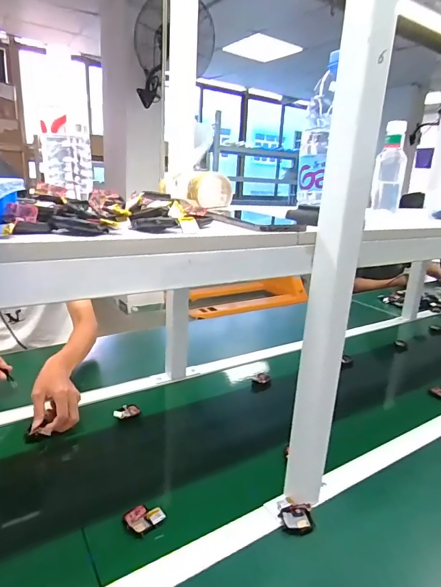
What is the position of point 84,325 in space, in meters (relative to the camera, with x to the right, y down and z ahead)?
(-0.332, 0.078, 0.941)

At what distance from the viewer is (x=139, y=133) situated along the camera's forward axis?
2.50m

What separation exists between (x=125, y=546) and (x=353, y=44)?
2.185 ft

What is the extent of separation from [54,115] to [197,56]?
2.27 metres

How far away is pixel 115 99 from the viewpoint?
254.3cm

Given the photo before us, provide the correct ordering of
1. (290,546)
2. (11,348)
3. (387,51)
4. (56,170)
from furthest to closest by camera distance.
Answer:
(11,348) → (56,170) → (290,546) → (387,51)

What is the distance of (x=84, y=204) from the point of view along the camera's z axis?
375 mm

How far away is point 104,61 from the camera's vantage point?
8.142 ft

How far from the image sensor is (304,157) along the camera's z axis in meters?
0.59

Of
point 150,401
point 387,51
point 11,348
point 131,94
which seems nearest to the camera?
point 387,51

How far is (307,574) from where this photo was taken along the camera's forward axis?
19.31 inches

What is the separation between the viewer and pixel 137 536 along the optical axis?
52.0 cm

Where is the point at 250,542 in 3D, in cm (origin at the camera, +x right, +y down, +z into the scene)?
(4.1, 33.9, 52.2)

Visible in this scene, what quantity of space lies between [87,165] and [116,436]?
0.51m

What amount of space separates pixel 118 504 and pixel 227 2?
2552mm

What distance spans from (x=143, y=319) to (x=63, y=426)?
2.12m

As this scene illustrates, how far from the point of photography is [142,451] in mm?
819

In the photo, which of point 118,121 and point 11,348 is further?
point 118,121

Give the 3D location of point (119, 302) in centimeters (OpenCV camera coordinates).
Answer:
(-74.4, 6.8, 283.4)

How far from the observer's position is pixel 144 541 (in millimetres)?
522

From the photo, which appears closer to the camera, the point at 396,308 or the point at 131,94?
the point at 396,308

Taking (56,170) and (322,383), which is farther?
(56,170)

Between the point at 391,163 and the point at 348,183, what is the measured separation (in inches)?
19.32
